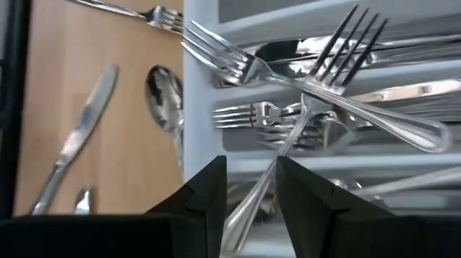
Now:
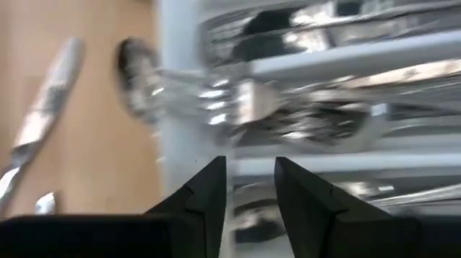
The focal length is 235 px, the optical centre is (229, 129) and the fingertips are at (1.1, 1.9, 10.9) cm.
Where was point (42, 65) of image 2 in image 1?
[86, 85]
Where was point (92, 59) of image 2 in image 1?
[126, 80]
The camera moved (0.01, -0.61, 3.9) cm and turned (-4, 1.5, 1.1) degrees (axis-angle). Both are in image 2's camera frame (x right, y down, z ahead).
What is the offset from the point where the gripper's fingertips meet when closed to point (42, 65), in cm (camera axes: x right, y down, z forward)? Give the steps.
Same point in image 1: (86, 85)
Lens distortion: small
With the camera's turn undone = (86, 85) rotated by (4, -1.5, -1.1) degrees = (74, 70)
Parallax in x = 74 − 42 = 32 px
Pixels from centre = 74 − 229 = -155 px
Depth = (focal length × move right − pixels from centre × move ahead) ÷ parallax = (235 × 0.01 − (-155) × 3.9) ÷ 32 = (2.35 − (-604.5)) ÷ 32 = 606.85 ÷ 32 = 19.0 cm
Right of the camera ≈ -15.3 cm
Down from the camera ≈ -5.2 cm
From the fingertips = (right, down, depth) − fingertips = (-15.3, -5.2, 19.0) − (1.1, 1.9, 10.9) = (-16.4, -7.1, 8.1) cm
Would the fingertips close on that exact spot? no
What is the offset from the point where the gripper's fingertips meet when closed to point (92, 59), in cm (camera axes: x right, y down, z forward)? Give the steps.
Same point in image 1: (126, 80)
Lens distortion: small
With the camera's turn undone = (126, 80) rotated by (4, -1.5, -1.1) degrees = (116, 64)
Parallax in x = 116 − 92 = 24 px
Pixels from centre = 116 − 229 = -113 px
Depth = (focal length × move right − pixels from centre × move ahead) ÷ parallax = (235 × 0.01 − (-113) × 3.9) ÷ 24 = (2.35 − (-440.7)) ÷ 24 = 443.05 ÷ 24 = 18.5 cm
Right of the camera = (x − centre x) × depth ÷ focal length = (92 − 229) × 18.5 ÷ 235 = -10.8 cm
Down from the camera = (y − centre y) × depth ÷ focal length = (59 − 129) × 18.5 ÷ 235 = -5.5 cm
From the fingertips = (right, down, depth) − fingertips = (-10.8, -5.5, 18.5) − (1.1, 1.9, 10.9) = (-11.9, -7.4, 7.6) cm
Would the fingertips close on that exact spot? no
